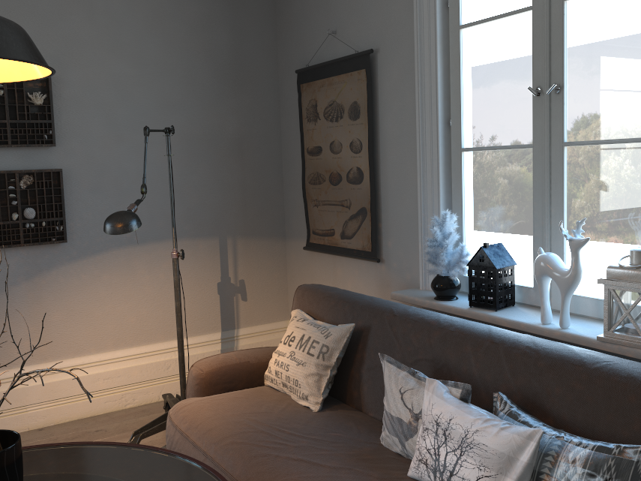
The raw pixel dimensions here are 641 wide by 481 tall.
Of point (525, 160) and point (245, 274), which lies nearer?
point (525, 160)

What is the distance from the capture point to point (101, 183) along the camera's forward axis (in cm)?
387

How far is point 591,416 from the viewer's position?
72.9 inches

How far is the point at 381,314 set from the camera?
8.91ft

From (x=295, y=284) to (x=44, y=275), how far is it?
5.18 feet

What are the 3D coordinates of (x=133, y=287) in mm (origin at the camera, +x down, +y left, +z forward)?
(285, 1133, 4013)

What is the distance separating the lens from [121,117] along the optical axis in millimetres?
3897

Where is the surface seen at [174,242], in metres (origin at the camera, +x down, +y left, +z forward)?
(0.01, 0.73, 3.31)

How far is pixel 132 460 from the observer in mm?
2155

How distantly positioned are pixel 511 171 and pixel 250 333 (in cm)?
222

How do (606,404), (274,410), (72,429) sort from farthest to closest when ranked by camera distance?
(72,429), (274,410), (606,404)

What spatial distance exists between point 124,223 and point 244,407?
882mm

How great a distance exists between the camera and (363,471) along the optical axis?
2113 mm

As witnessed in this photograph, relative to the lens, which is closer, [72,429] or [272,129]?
[72,429]

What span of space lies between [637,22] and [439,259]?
1.28m

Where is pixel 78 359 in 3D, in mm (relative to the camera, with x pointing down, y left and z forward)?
(689, 1408, 3862)

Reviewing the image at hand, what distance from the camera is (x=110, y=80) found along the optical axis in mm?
3847

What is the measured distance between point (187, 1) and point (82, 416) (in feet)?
8.39

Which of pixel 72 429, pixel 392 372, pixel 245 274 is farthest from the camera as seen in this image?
pixel 245 274

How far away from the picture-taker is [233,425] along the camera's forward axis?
100 inches

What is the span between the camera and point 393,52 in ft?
11.2

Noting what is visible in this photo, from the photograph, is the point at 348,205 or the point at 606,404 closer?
the point at 606,404

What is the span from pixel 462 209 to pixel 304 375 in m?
1.09
